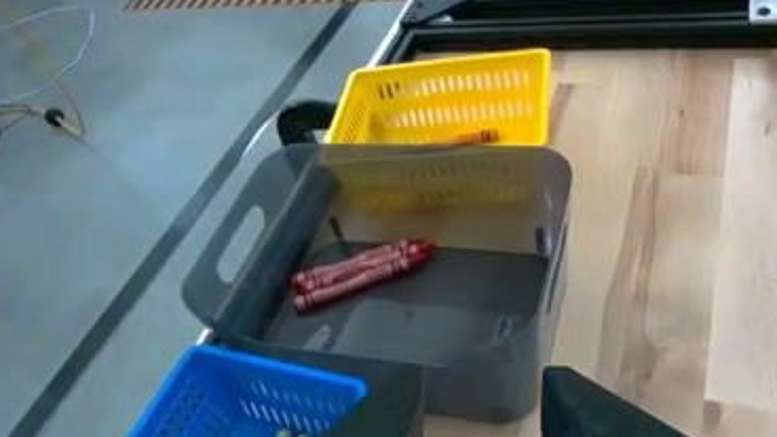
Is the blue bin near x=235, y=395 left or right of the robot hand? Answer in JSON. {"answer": "left"}
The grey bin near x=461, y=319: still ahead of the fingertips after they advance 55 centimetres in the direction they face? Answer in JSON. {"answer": false}
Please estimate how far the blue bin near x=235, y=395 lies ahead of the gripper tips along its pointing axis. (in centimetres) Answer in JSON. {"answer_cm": 24.2}
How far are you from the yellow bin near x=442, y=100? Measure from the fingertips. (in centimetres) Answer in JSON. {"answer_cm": 44.9}
